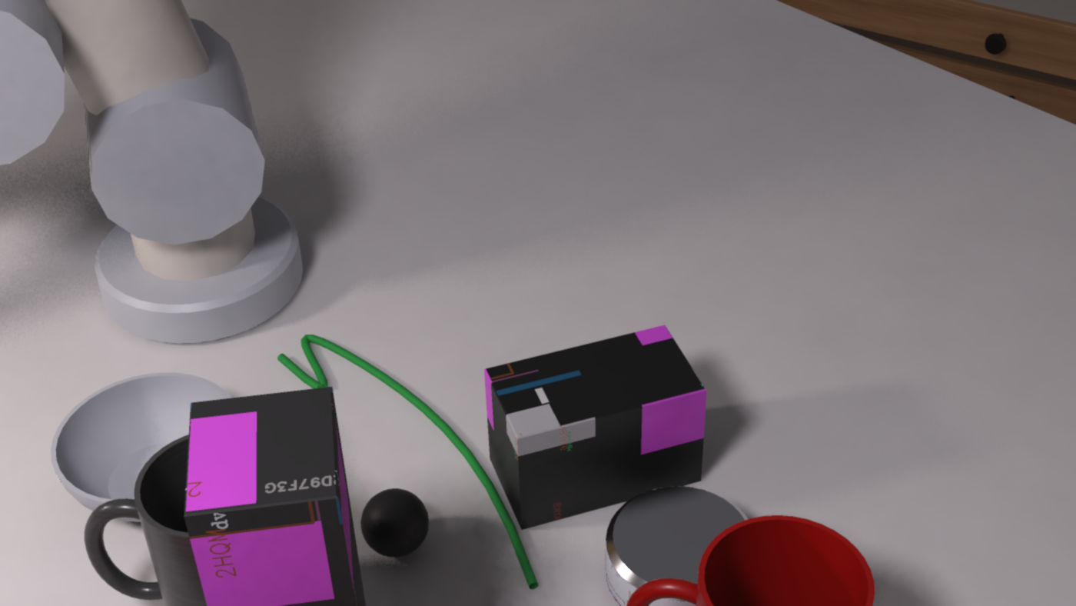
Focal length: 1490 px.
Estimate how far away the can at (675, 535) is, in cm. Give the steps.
True size: about 8.5 cm
Endpoints: (605, 558), (745, 514)
Apparent size = sqrt((745 - 605)^2 + (558 - 514)^2) = 147 px
Depth = focal length * true size / apparent size = 1490 * 8.5 / 147 = 86.2 cm
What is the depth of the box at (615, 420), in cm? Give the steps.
True size: about 13.7 cm
Endpoints: (490, 452), (706, 398)
Apparent size = sqrt((706 - 490)^2 + (452 - 398)^2) = 223 px
Depth = focal length * true size / apparent size = 1490 * 13.7 / 223 = 91.5 cm
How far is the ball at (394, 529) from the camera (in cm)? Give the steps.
True size: about 3.9 cm
Endpoints: (394, 488), (394, 557)
Apparent size = 557 - 488 = 69 px
Depth = focal length * true size / apparent size = 1490 * 3.9 / 69 = 84.2 cm
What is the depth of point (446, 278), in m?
1.078
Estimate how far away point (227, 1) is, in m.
1.415
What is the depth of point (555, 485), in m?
0.873
